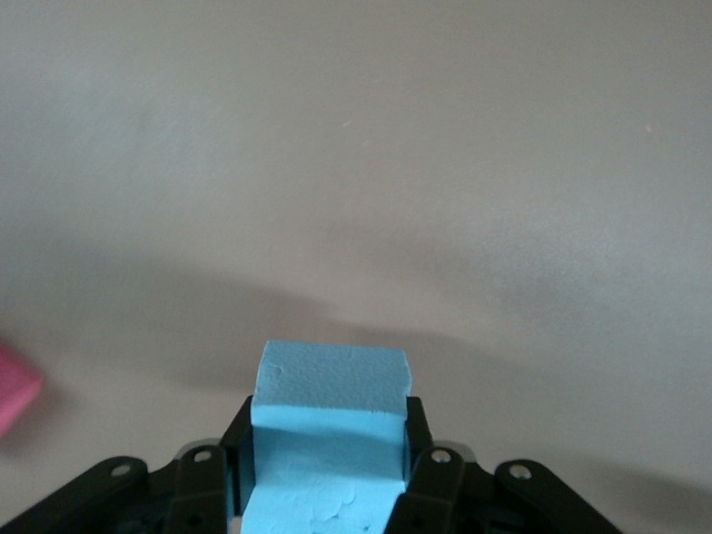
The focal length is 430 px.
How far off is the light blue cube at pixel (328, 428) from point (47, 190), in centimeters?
Best guess: 22 cm.
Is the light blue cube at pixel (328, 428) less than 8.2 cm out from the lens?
No
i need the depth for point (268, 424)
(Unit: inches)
It's about 5 in away.
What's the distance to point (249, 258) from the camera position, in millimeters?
About 251 mm.
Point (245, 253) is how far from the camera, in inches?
Looks like 10 in.
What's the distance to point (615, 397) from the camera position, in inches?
Estimated at 11 in.
